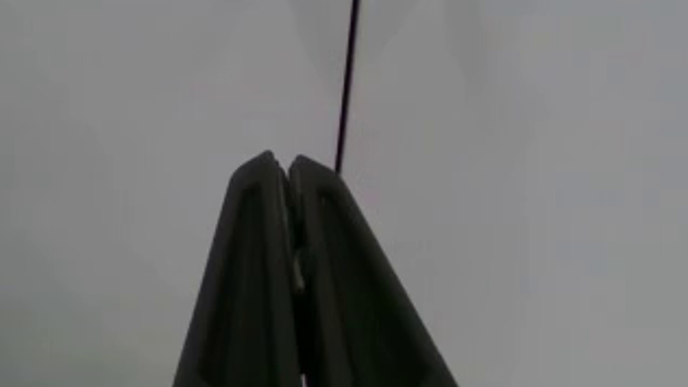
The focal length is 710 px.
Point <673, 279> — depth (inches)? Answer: Approximately 19.9 inches.
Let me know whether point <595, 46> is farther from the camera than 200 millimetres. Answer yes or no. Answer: Yes
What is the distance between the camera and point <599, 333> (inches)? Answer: I'd estimate 21.2 inches.
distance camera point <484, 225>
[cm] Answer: Roughly 45.5 centimetres from the viewpoint.
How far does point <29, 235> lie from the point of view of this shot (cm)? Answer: About 44.1 centimetres from the camera.
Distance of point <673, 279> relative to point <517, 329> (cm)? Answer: approx 10.5 centimetres
